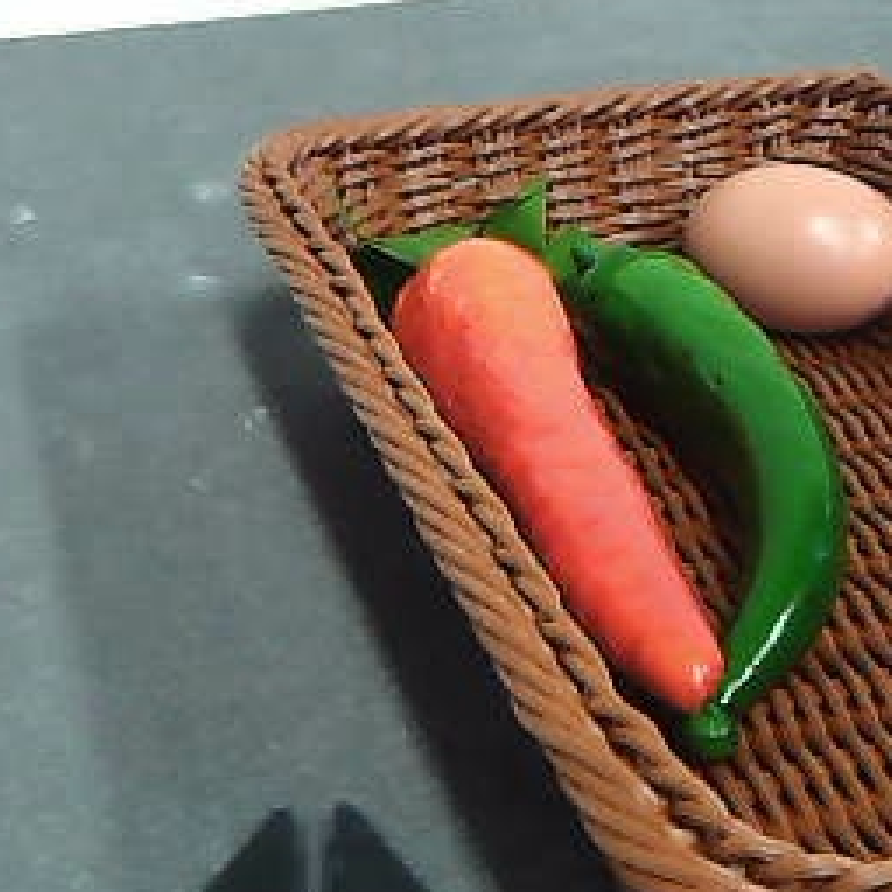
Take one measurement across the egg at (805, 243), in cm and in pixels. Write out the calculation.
True size: about 5.4 cm
Opposite edges: (732, 175), (881, 313)
Size in pixels = sqrt((881 - 732)^2 + (313 - 175)^2) = 203 px
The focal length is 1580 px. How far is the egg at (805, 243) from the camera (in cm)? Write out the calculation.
Distance = focal length * true size / size in pixels = 1580 * 5.4 / 203 = 42.0 cm
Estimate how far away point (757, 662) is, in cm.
29.5
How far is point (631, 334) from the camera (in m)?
0.39
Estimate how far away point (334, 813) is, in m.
0.30
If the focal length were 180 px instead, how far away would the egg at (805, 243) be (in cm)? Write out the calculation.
Distance = focal length * true size / size in pixels = 180 * 5.4 / 203 = 4.8 cm
